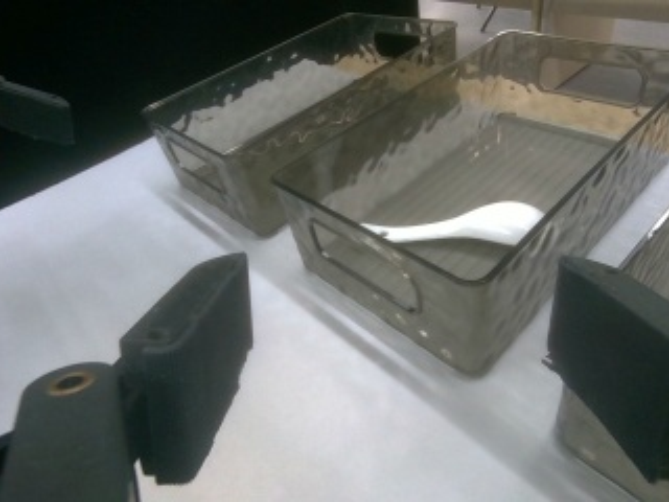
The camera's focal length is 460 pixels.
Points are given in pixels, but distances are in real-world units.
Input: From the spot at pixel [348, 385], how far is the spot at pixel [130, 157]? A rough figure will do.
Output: 0.39 m.
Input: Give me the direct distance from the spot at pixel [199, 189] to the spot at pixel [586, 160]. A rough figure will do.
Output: 0.32 m.
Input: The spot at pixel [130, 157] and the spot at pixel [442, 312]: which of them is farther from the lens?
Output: The spot at pixel [130, 157].
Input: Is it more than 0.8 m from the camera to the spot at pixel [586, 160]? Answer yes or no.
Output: No.
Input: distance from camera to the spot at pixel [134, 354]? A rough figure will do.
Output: 0.06 m.
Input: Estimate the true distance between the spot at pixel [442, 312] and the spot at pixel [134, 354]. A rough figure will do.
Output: 0.17 m.
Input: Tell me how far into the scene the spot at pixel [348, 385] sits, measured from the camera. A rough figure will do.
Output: 0.25 m.
